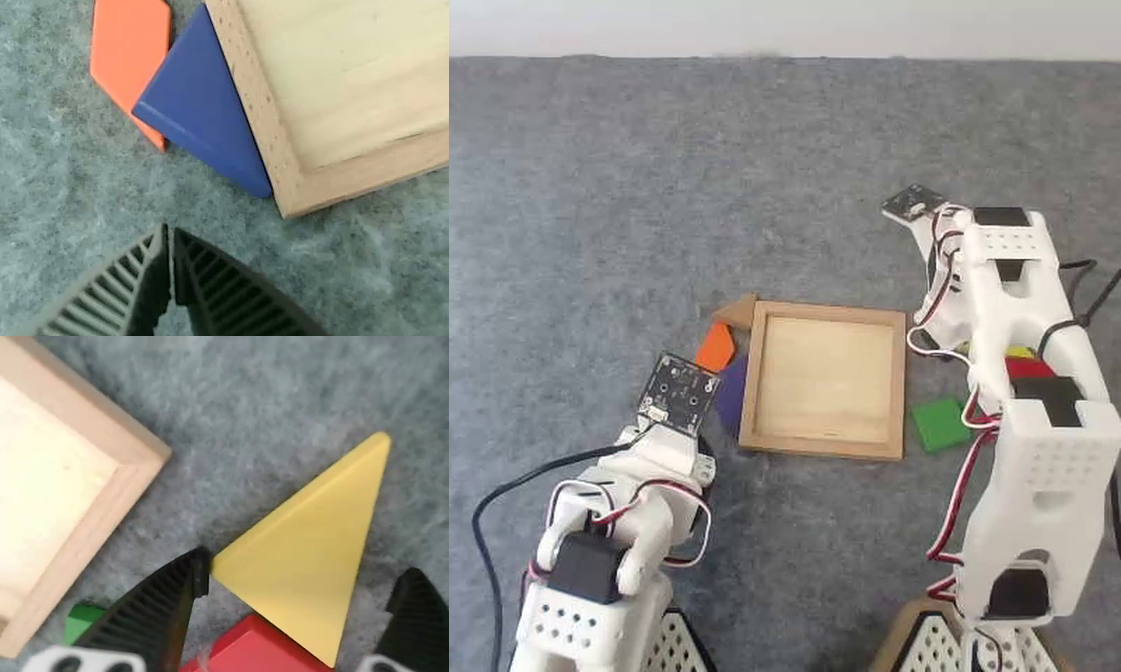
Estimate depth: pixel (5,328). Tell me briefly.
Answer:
About 5.3 in.
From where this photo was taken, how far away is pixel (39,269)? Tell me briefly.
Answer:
Somewhere near 5.4 in.
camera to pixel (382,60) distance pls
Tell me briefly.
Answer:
About 5.6 in.
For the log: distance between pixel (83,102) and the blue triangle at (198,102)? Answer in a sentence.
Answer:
It's about 1.4 in.
